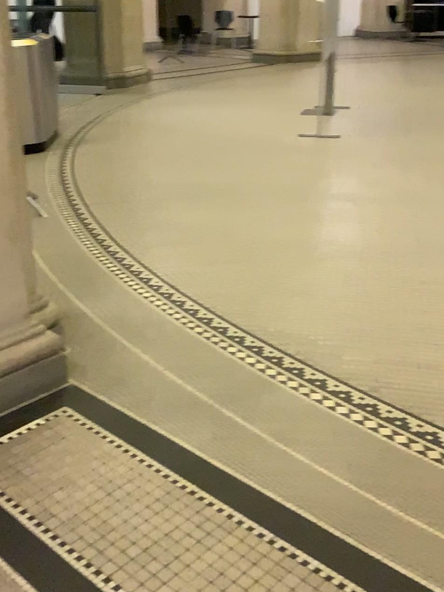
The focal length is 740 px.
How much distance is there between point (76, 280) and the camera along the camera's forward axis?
159 inches

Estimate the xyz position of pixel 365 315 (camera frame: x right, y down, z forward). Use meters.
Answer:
(0.69, 0.09, 3.62)

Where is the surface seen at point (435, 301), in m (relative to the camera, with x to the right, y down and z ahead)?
(1.07, 0.03, 3.76)

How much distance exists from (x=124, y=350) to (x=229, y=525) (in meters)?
1.21

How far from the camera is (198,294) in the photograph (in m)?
3.85

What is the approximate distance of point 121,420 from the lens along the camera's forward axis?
2768mm

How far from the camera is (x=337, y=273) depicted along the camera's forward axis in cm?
411

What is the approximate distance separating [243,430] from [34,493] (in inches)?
30.5

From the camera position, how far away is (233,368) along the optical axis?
315cm

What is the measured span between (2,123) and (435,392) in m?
1.93

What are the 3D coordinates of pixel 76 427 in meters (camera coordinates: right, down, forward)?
(-0.53, 0.48, 2.73)

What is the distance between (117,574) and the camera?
2.06m

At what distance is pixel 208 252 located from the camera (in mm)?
4414

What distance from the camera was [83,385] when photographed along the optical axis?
3004 millimetres

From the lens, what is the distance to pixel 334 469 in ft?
8.26
